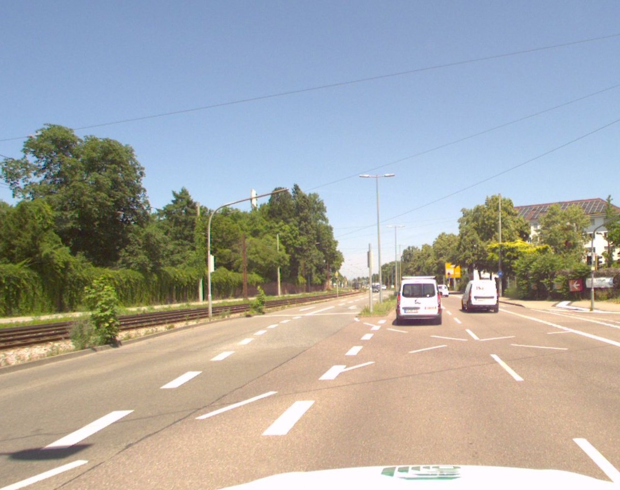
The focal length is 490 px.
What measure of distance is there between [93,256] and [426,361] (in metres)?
40.0

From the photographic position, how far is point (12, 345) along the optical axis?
16.0 metres

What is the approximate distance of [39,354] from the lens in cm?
1288

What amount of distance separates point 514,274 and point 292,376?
47.3 metres

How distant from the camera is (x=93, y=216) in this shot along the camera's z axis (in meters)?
43.9

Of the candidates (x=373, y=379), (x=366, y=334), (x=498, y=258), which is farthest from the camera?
(x=498, y=258)

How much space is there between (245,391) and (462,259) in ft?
235

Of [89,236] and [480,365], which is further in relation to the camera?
[89,236]

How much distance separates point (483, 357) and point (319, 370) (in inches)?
130

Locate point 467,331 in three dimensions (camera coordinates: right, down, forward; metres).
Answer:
(5.01, 2.71, 14.69)

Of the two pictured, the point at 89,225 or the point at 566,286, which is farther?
the point at 89,225

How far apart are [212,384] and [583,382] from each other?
19.2 ft

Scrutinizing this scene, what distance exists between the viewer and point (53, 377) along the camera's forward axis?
10058 millimetres

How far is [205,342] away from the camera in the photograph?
1502cm

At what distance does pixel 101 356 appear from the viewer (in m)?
13.0

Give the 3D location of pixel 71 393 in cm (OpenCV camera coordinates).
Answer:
(-341, 222, 808)

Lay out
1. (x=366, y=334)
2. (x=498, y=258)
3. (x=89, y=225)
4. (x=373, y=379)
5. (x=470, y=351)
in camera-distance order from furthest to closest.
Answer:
1. (x=498, y=258)
2. (x=89, y=225)
3. (x=366, y=334)
4. (x=470, y=351)
5. (x=373, y=379)

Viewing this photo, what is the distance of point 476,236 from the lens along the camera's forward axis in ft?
243

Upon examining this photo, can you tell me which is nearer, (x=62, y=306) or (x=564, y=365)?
(x=564, y=365)

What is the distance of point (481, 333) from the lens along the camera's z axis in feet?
46.3

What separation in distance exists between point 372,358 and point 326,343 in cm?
316

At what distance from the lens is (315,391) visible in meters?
7.04

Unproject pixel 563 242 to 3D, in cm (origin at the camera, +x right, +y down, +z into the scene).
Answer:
(4009, -57, 7092)
